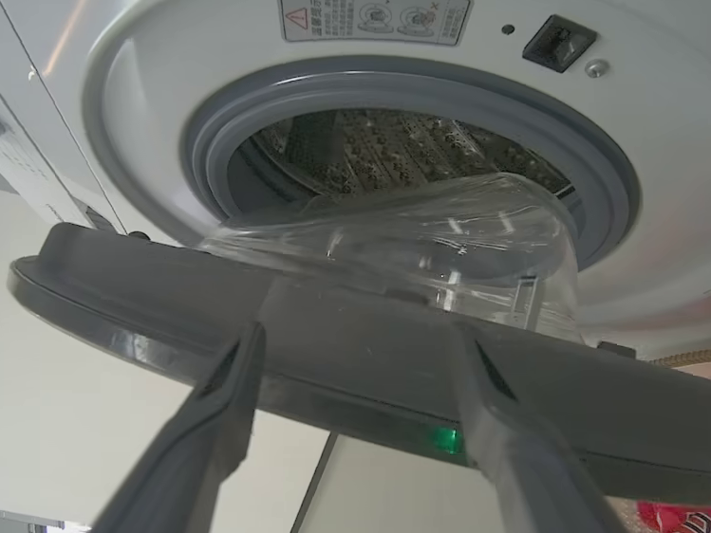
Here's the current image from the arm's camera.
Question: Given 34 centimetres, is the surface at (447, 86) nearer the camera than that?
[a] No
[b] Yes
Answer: [b]

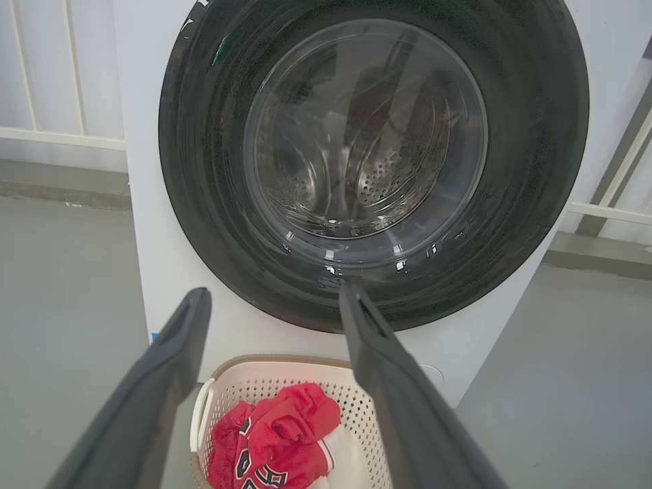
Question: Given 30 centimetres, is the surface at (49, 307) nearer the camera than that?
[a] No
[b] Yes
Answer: [a]

